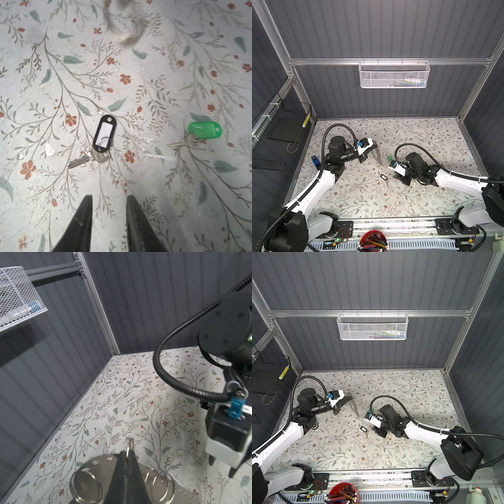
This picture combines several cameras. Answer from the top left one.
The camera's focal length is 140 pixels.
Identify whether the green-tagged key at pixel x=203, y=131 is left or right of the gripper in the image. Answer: Right!
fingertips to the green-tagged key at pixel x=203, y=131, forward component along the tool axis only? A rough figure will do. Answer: 10 centimetres.
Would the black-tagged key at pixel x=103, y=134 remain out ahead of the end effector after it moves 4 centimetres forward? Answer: yes
